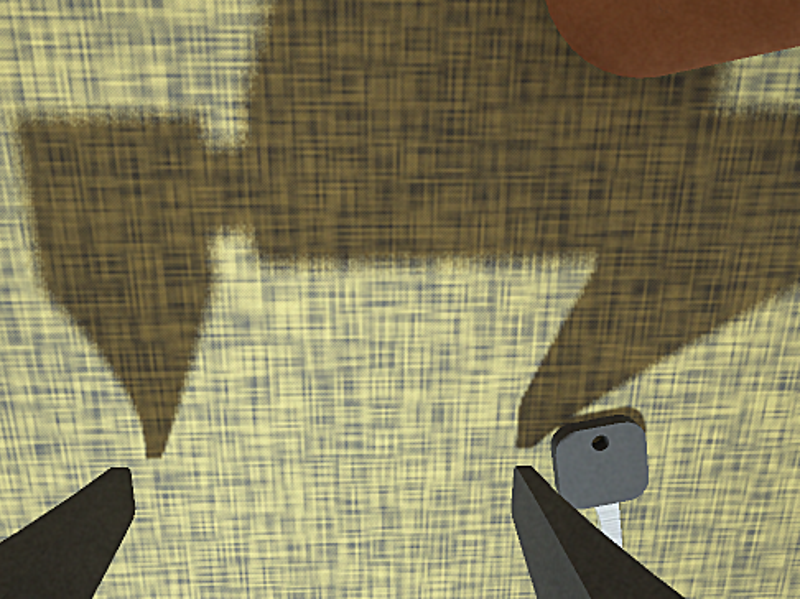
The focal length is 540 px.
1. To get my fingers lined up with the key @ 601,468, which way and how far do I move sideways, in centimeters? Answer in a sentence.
The side offset from the fingertips to the key @ 601,468 works out to 6.3 cm right.
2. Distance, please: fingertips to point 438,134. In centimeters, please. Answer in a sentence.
From the end effector fingertips to point 438,134 it is 7.7 cm.
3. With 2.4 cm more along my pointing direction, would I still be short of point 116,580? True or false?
False.
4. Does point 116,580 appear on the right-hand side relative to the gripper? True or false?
False.
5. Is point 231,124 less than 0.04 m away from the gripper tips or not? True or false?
False.
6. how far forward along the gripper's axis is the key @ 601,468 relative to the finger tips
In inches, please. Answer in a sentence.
Projected onto the approach axis, the distance from the fingertips to the key @ 601,468 comes to 0.4 in.
